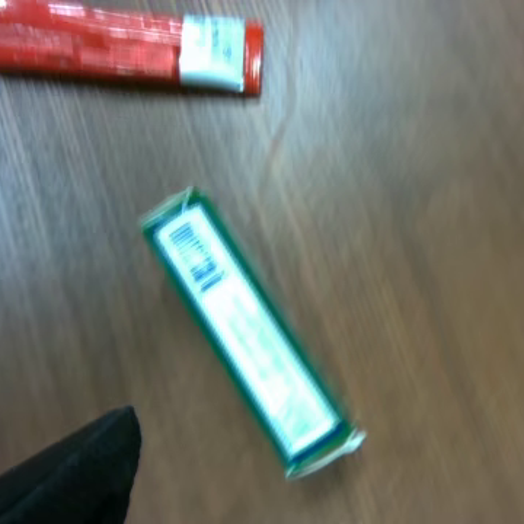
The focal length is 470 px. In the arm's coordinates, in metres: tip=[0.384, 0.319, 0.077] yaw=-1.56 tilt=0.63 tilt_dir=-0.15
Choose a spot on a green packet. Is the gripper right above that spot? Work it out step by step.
Green packet: pixel (312, 431)
Spot straight below the gripper: (315, 405)
Gap right in the picture ≈ -0.001 m
Gap up in the picture ≈ -0.008 m
Picture right, in the arm's axes = (cos(yaw), sin(yaw)) = (cos(-1.56), sin(-1.56)) = (0.011, -1.000)
Picture up, in the arm's axes = (-sin(yaw), cos(yaw)) = (1.000, 0.011)
Move = gap right * picture right + gap up * picture up = -0.001 * (0.011, -1.000) + (-0.008) * (1.000, 0.011) = (-0.008, 0.001) m
Goal = tip + move = (0.384, 0.319) + (-0.008, 0.001) = (0.376, 0.320) m
Length of the move = sqrt((-0.008)^2 + 0.001^2) = 0.008 m
Lined up (within 0.02 m)? 0.008 < 0.02, so yes
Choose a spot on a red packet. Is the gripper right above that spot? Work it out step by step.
Red packet: pixel (66, 38)
Spot straight below the gripper: (315, 405)
Gap right in the picture ≈ -0.098 m
Gap up in the picture ≈ 0.134 m
Picture right, in the arm's axes = (cos(yaw), sin(yaw)) = (cos(-1.56), sin(-1.56)) = (0.011, -1.000)
Picture up, in the arm's axes = (-sin(yaw), cos(yaw)) = (1.000, 0.011)
Move = gap right * picture right + gap up * picture up = -0.098 * (0.011, -1.000) + 0.134 * (1.000, 0.011) = (0.133, 0.099) m
Goal = tip + move = (0.384, 0.319) + (0.133, 0.099) = (0.517, 0.418) m
Length of the move = sqrt(0.133^2 + 0.099^2) = 0.166 m
Lined up (within 0.02 m)? 0.166 >= 0.02, so no
